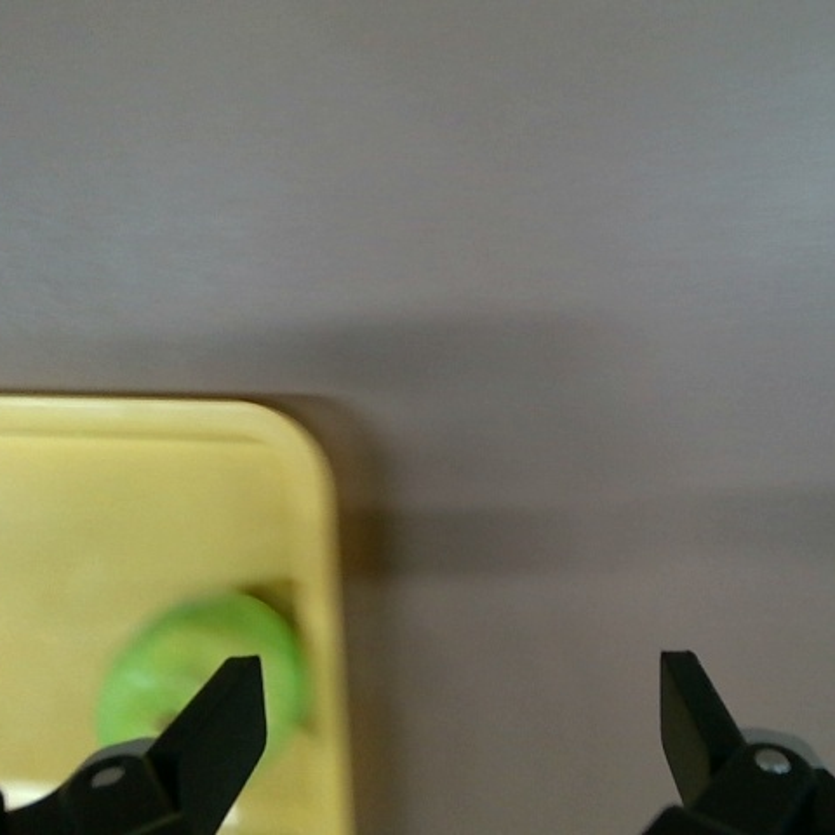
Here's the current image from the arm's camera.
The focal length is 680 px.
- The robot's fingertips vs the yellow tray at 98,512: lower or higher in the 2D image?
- lower
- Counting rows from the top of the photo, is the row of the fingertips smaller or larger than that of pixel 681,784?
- smaller
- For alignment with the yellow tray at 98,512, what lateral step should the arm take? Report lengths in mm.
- 185 mm to the left
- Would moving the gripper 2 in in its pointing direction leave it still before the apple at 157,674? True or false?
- true
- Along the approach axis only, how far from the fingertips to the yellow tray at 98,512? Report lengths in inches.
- ~6.4 in
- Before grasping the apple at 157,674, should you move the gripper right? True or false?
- false
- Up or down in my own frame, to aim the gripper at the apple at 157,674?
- down
